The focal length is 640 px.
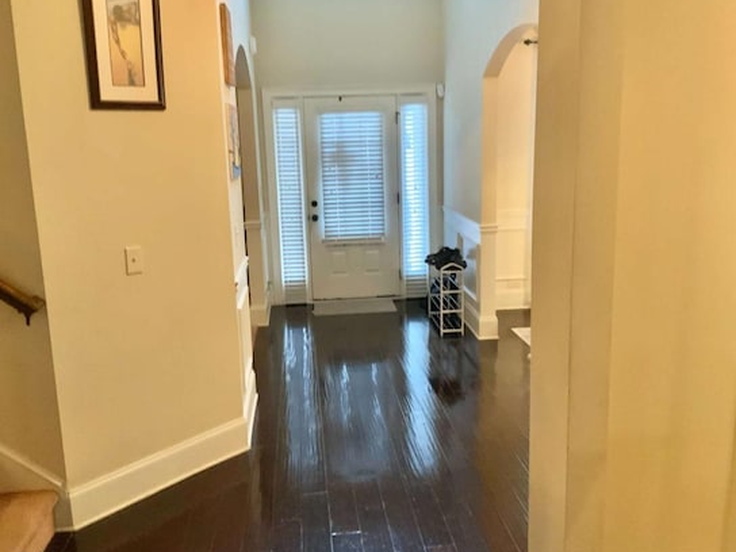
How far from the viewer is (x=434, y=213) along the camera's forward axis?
20.9 ft

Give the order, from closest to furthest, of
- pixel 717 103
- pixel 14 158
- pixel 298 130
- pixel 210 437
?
pixel 717 103 → pixel 14 158 → pixel 210 437 → pixel 298 130

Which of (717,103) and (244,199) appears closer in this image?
(717,103)

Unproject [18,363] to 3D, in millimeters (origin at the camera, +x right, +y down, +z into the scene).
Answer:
(-1414, 352, 2592)

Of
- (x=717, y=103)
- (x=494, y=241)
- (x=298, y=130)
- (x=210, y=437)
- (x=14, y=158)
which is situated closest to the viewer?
(x=717, y=103)

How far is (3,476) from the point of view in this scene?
8.69ft

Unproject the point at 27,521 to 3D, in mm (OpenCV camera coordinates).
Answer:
(-1300, 937, 2460)

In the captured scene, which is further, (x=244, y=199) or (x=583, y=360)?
(x=244, y=199)

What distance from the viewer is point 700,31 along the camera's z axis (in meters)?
1.67

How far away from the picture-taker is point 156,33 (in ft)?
8.95

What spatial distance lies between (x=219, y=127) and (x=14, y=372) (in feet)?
4.53

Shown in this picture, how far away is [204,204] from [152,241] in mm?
314

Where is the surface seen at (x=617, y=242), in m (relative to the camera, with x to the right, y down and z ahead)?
(0.69, -0.09, 1.77)

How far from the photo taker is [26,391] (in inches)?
103

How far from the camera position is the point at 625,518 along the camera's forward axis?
1.94 meters

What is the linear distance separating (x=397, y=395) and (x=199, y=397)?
1369 mm

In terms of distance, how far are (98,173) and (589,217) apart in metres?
1.98

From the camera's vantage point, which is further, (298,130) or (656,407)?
(298,130)

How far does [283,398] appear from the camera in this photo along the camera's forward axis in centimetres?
408

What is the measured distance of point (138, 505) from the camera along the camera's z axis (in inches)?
113

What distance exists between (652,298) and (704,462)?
56 cm

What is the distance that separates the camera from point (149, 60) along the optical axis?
2.72 metres

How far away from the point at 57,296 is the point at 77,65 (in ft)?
3.03
